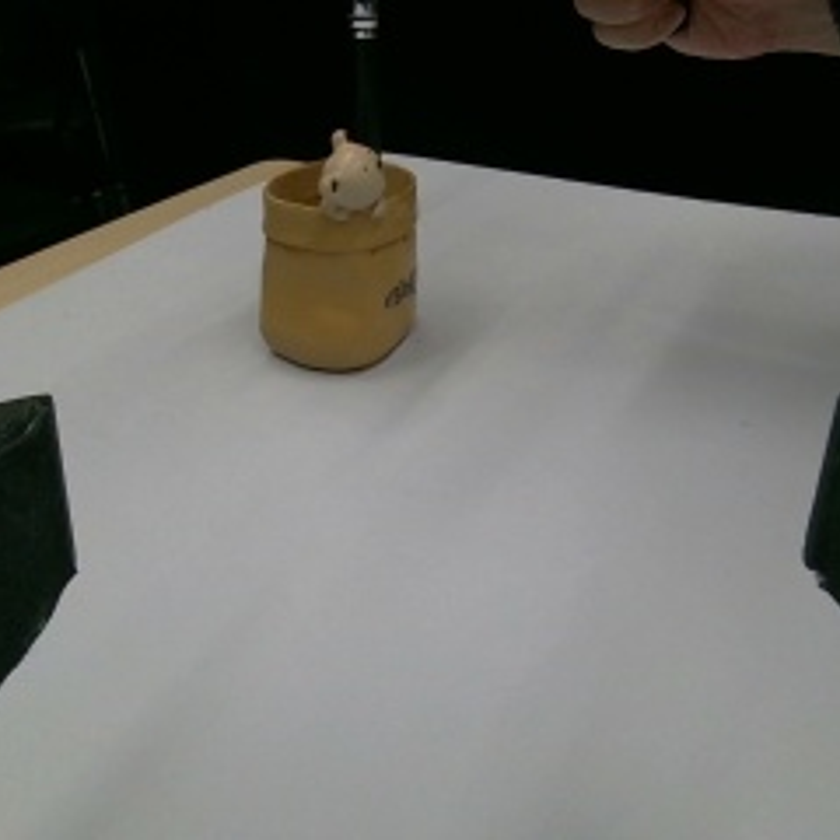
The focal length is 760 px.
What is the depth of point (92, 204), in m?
1.312
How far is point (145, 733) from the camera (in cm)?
20.8
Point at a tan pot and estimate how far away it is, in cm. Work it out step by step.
Pixel: (337, 264)
Edge pixels: (264, 266), (414, 266)
Size in the image = 414 − 264 = 150 px
Real size ≈ 7.0 cm
Depth = focal length × real size / size in the image = 760 × 7.0 / 150 = 35.5 cm
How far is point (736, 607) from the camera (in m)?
0.242
